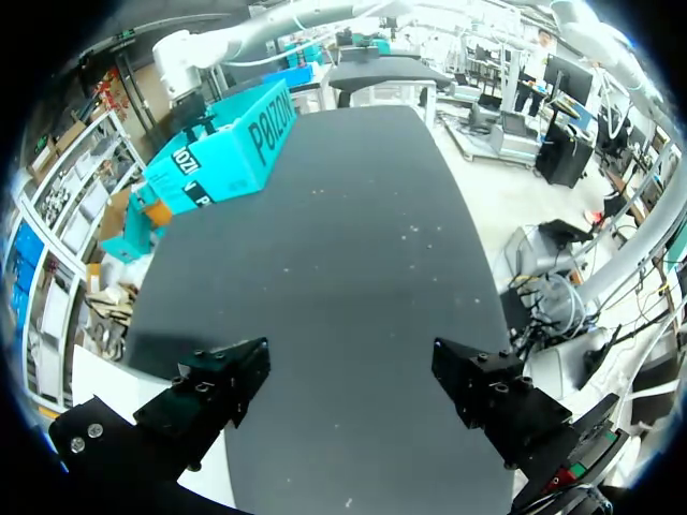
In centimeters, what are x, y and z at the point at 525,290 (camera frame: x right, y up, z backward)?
(78.8, -11.2, -82.1)

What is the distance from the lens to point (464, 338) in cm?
24.0

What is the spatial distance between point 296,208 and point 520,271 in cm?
100.3

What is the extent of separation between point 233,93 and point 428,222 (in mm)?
1650

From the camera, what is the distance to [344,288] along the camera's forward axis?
293mm

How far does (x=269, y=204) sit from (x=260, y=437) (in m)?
0.38

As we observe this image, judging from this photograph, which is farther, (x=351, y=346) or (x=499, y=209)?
(x=499, y=209)

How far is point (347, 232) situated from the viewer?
1.118ft

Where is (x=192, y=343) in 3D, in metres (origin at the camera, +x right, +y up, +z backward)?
(-0.248, -0.120, -0.269)

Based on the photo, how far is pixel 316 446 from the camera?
0.633ft

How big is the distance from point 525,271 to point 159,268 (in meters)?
1.28

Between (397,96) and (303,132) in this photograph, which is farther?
(397,96)

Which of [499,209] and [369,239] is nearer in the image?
[369,239]

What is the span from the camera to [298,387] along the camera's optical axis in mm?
232

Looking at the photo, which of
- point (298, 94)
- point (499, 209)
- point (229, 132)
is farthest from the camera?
point (499, 209)

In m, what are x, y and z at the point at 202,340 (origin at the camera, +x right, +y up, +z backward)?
(-0.226, -0.112, -0.271)

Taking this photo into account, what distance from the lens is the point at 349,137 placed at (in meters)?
0.50

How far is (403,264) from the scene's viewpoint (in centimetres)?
30.2

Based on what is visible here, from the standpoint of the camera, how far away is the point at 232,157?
33.9 cm

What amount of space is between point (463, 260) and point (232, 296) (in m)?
0.34

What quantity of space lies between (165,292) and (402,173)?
0.52 metres

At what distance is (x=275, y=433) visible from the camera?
0.20 meters

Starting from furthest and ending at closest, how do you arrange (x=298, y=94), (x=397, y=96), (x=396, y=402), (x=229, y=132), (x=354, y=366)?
1. (x=397, y=96)
2. (x=298, y=94)
3. (x=229, y=132)
4. (x=354, y=366)
5. (x=396, y=402)
